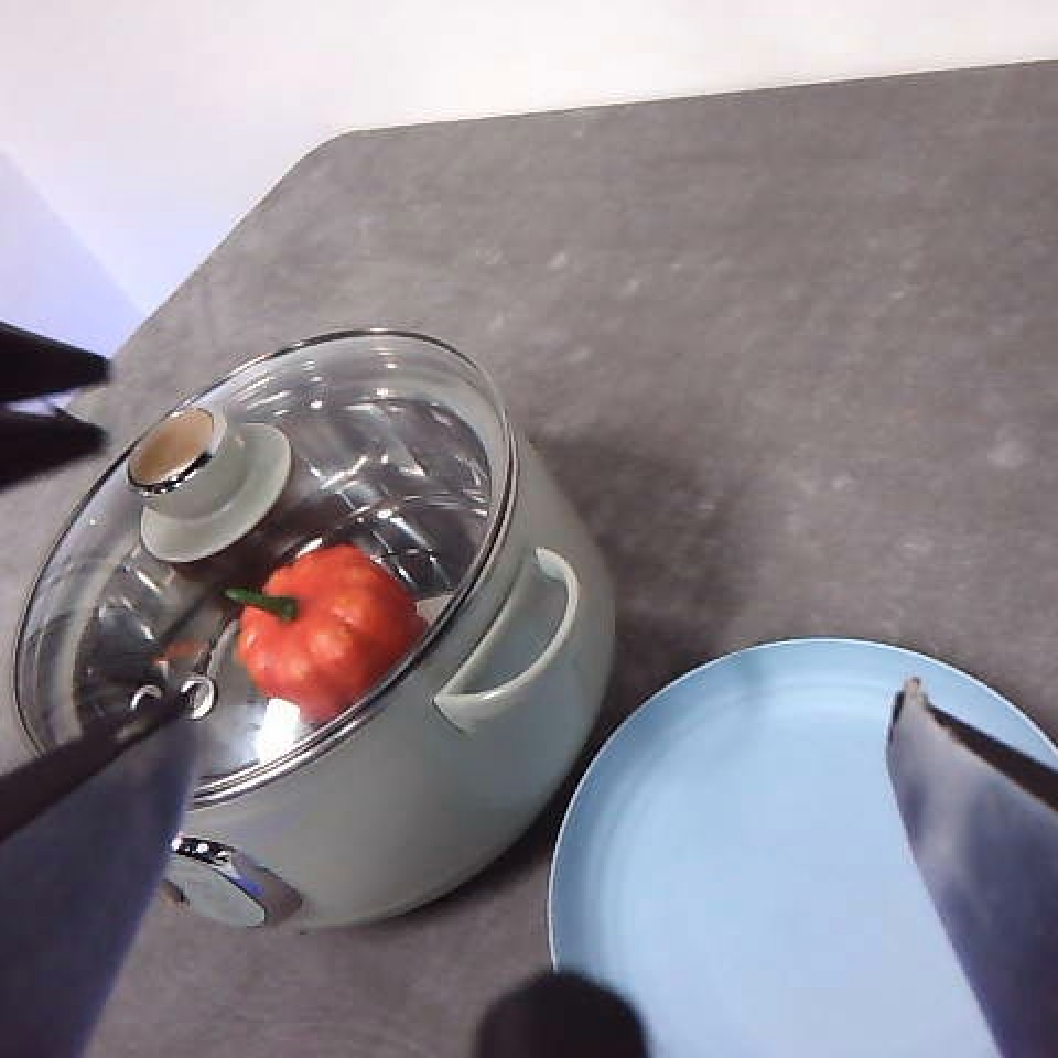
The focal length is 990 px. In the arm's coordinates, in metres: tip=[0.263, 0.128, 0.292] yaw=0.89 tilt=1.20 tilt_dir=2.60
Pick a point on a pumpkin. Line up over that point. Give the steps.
Pumpkin: at (327, 627)
Spot straight below the gripper: below the picture
Error right in the picture ≈ -0.157 m
Error up in the picture ≈ 0.196 m
Picture right, in the arm's axes = (cos(yaw), sin(yaw)) = (cos(0.89), sin(0.89)) = (0.629, 0.777)
Picture up, in the arm's axes = (-sin(yaw), cos(yaw)) = (-0.777, 0.629)
Move = error right × picture right + error up × picture up = -0.157 × (0.629, 0.777) + 0.196 × (-0.777, 0.629) = (-0.251, 0.001) m
Goal = tip + move = (0.263, 0.128) + (-0.251, 0.001) = (0.012, 0.129) m
Length of the move = √((-0.251)² + 0.001²) = 0.251 m
Lined up already (within 0.02 m)? 0.251 ≥ 0.02, so no
